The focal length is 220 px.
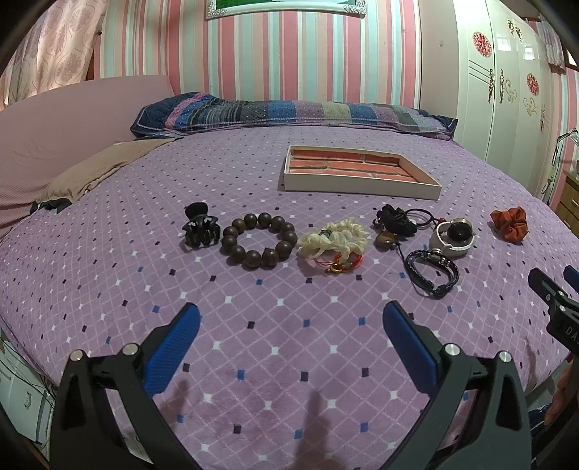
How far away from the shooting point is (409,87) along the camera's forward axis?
57.24 inches

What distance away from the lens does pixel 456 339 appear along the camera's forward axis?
159mm

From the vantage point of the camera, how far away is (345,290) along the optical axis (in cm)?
21.7

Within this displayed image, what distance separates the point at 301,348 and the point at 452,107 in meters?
1.787

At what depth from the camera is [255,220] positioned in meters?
0.303

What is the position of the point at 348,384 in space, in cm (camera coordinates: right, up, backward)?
(4.7, -11.8, -14.6)

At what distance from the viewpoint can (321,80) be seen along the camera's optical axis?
1.514 m

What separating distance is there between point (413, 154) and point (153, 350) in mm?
912

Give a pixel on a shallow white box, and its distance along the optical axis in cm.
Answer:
[358, 168], 53.2 cm

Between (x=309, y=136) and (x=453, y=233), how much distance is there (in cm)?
73.8

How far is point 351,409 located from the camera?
129 millimetres

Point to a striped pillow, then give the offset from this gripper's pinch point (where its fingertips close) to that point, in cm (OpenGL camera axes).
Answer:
[290, 112], offset (0.1, 75.4, -101.5)

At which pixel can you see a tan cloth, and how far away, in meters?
(105,168), 0.626 meters

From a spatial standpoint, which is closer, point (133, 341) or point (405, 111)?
point (133, 341)

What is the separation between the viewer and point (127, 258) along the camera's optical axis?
0.811 ft

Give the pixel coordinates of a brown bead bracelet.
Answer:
(259, 240)

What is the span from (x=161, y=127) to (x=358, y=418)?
5.372 ft

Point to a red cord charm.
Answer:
(338, 266)

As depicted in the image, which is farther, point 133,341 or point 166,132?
point 166,132

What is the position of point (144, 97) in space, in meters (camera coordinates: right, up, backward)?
(-1.095, 1.057, -1.162)

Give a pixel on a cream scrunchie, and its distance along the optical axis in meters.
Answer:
(335, 240), 0.220 meters

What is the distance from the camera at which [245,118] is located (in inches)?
45.33
